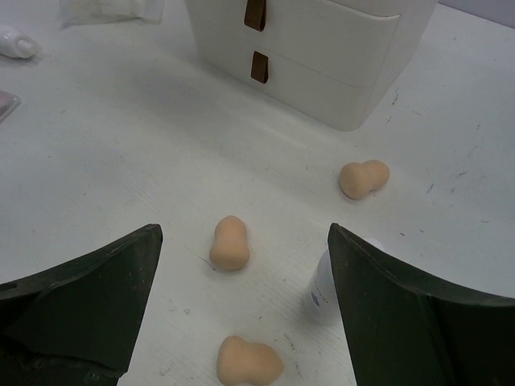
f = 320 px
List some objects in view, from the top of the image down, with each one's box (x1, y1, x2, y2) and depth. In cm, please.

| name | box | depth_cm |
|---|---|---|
| white storage box | [186, 0, 438, 130] | 32.7 |
| beige peanut-shaped object | [340, 160, 390, 199] | 32.7 |
| beige peanut-shaped object | [209, 216, 250, 270] | 29.8 |
| white cylindrical container | [303, 238, 383, 325] | 22.1 |
| beige peanut-shaped object | [216, 335, 284, 386] | 25.5 |

